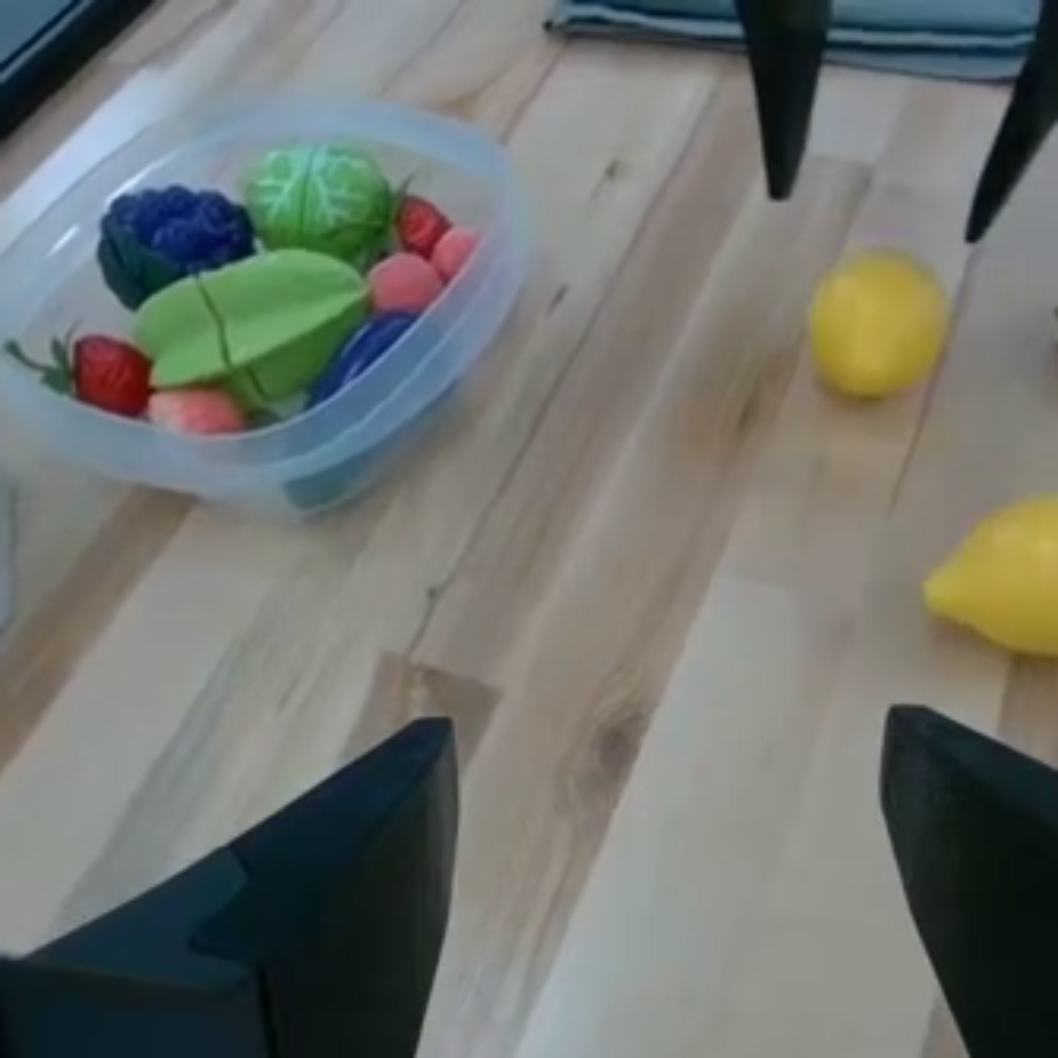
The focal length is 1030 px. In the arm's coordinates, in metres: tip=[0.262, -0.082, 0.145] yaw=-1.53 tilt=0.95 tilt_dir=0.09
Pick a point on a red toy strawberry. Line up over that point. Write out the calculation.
Red toy strawberry: pixel (99, 367)
Going straight down, the gripper lands at: (657, 1043)
Gap right in the picture ≈ -0.178 m
Gap up in the picture ≈ 0.205 m
Picture right, in the arm's axes = (cos(yaw), sin(yaw)) = (cos(-1.53), sin(-1.53)) = (0.041, -0.999)
Picture up, in the arm's axes = (-sin(yaw), cos(yaw)) = (0.999, 0.041)
Move = gap right × picture right + gap up × picture up = -0.178 × (0.041, -0.999) + 0.205 × (0.999, 0.041) = (0.197, 0.186) m
New position = tip + move = (0.262, -0.082) + (0.197, 0.186) = (0.459, 0.104) m
Length of the move = √(0.197² + 0.186²) = 0.271 m
Lined up already (within 0.02 m)? 0.271 ≥ 0.02, so no
